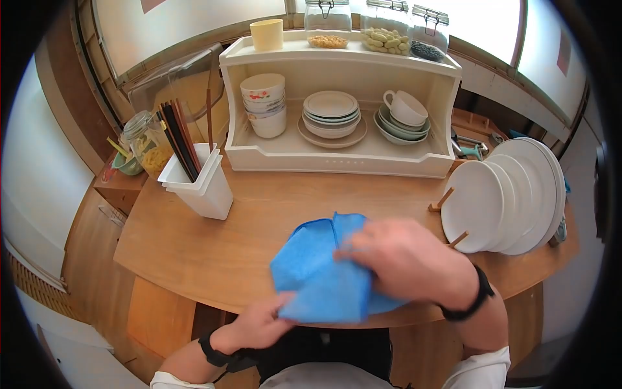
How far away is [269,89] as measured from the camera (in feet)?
1.37

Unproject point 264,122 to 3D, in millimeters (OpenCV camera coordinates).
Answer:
(-106, -183, 495)

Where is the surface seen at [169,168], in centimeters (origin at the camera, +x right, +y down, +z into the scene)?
(-25.8, -4.6, 31.2)

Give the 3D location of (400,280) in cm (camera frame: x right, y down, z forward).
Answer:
(8.5, 7.9, 15.2)

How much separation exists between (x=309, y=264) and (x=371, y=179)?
25.4 centimetres

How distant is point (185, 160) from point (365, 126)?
0.45 m

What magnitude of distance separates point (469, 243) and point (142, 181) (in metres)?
1.12

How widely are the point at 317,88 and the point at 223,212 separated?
48.1 centimetres

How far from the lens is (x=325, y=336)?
0.54m

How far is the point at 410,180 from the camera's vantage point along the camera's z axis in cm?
45.4

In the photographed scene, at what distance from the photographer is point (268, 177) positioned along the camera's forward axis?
48.0 centimetres

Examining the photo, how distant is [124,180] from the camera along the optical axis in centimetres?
66.5

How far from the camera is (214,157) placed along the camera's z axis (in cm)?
32.6

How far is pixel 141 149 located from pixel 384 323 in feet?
2.90

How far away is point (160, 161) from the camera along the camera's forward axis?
447 millimetres

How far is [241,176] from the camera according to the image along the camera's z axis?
48.6cm

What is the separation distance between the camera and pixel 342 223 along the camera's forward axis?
384 mm
